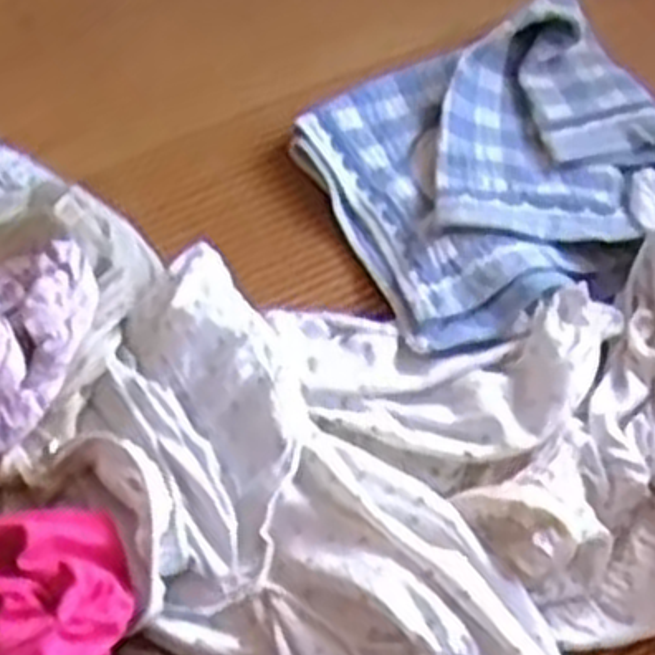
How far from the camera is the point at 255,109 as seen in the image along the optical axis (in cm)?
93.5

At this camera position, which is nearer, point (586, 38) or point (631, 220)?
point (631, 220)

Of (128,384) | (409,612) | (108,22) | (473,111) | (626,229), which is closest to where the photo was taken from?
(409,612)

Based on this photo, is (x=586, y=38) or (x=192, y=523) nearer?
(x=192, y=523)

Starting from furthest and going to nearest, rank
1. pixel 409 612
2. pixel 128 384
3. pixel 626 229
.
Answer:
pixel 626 229, pixel 128 384, pixel 409 612

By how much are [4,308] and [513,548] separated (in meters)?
0.331

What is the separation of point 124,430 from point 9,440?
6.3cm

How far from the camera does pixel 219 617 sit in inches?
27.21

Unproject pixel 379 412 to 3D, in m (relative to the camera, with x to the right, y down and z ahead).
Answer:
(0.032, 0.052, 0.750)

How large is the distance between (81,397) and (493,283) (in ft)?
0.878

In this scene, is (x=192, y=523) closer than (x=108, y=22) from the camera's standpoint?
Yes

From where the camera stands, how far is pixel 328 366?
0.777 metres

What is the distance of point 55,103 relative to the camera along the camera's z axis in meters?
0.979

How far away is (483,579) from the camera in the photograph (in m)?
0.667

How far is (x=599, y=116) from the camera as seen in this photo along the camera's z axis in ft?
2.997

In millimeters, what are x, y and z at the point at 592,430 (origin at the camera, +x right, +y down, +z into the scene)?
(155, 61, 711)

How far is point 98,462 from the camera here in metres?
0.720

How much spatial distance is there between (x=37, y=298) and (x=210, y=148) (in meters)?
0.238

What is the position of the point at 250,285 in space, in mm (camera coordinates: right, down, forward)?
(-53, -30, 865)

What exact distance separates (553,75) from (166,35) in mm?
314

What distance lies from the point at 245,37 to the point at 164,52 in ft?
0.225

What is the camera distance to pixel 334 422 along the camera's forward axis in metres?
0.748

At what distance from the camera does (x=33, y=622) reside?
24.08 inches
